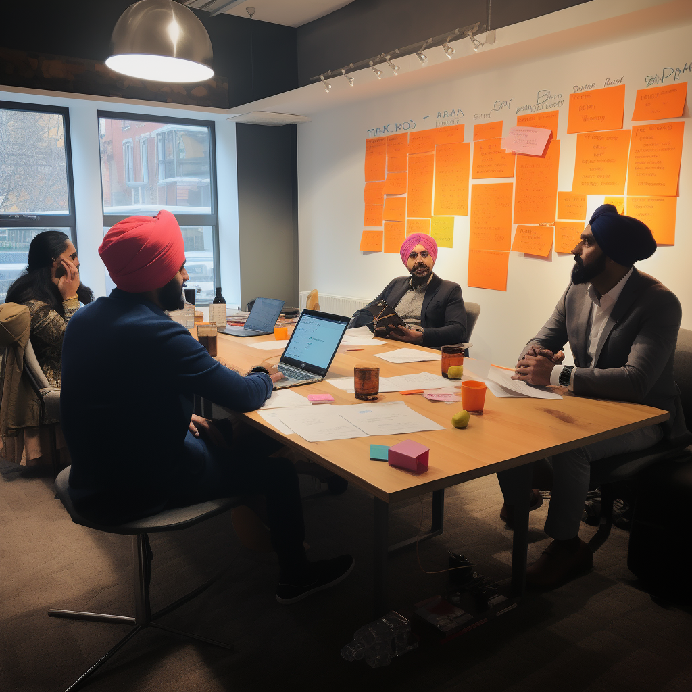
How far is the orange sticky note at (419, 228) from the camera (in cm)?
440.2
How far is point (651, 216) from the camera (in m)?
2.986
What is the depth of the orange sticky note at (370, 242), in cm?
484.4
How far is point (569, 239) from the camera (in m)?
3.404
